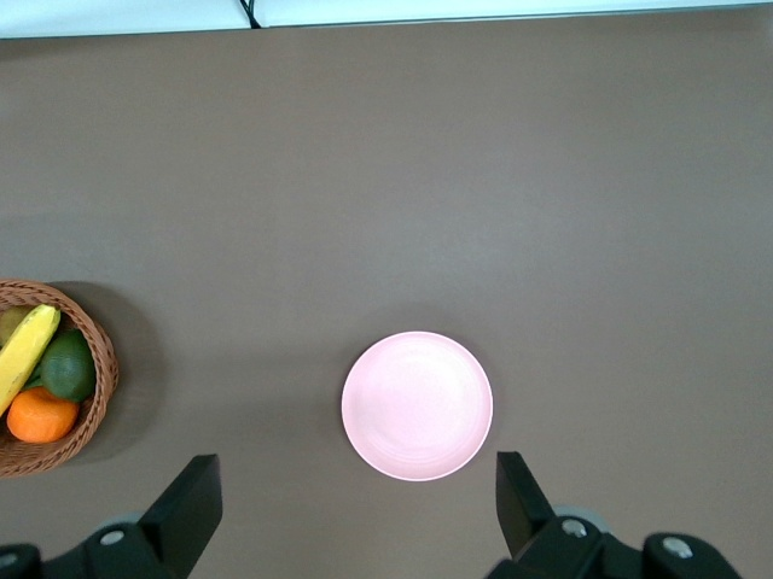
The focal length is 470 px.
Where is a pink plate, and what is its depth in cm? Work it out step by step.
Location: (417, 407)
Edges: (341, 406), (492, 406)
Apparent span = 492 - 341 = 151 px
Real span ≈ 19.8 cm
Distance from the camera = focal length * real span / apparent span = 470 * 19.8 / 151 = 61.6 cm
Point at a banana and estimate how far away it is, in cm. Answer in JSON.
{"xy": [24, 350], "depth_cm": 55.0}
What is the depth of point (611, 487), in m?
0.631
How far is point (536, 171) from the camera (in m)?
0.627
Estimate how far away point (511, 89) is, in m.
0.626
